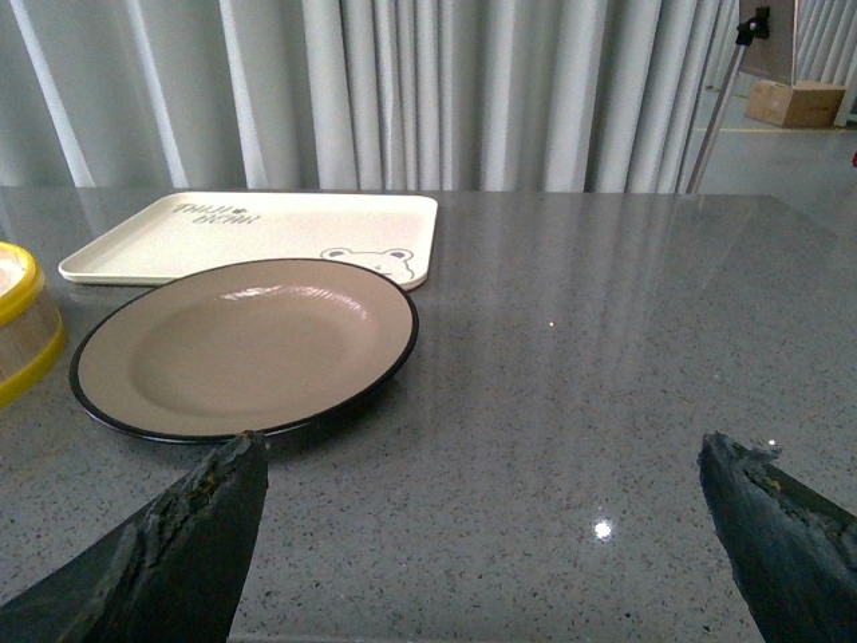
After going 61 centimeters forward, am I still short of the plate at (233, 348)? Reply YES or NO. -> NO
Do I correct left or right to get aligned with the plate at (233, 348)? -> left
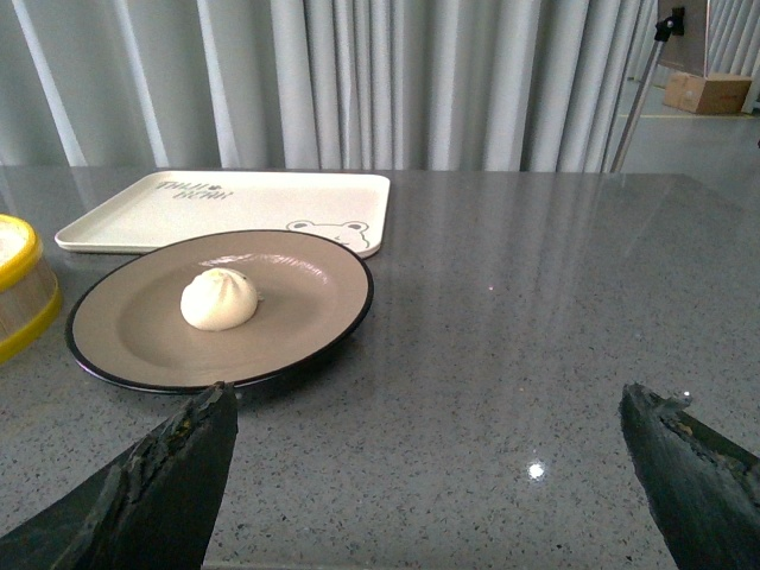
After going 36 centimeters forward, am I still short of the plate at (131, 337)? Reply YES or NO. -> NO
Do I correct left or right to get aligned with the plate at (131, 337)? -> left
